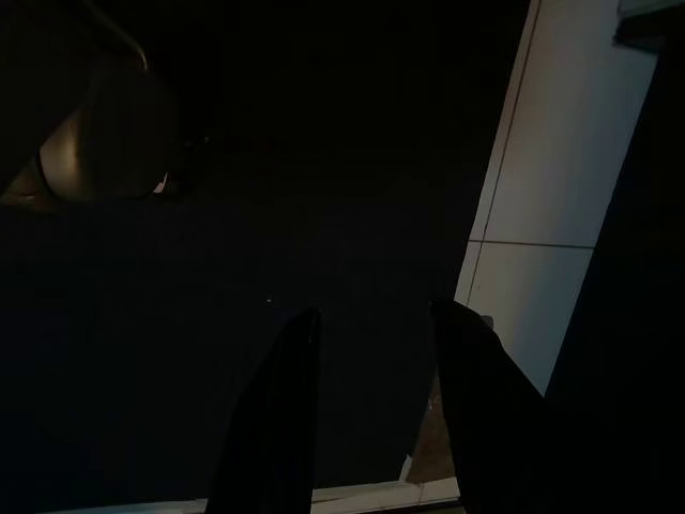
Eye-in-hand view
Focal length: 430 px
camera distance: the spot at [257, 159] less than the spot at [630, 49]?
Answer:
yes
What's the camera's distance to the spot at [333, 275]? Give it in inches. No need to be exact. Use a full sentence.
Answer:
The spot at [333, 275] is at a depth of 27 in.
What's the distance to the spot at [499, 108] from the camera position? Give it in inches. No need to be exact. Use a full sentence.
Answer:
The depth of the spot at [499, 108] is 26 in.
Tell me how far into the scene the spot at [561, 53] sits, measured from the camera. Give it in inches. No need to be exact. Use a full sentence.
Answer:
The z-distance from the camera to the spot at [561, 53] is 26 in.
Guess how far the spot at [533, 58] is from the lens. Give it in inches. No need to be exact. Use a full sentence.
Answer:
The distance from the camera to the spot at [533, 58] is 26 in.
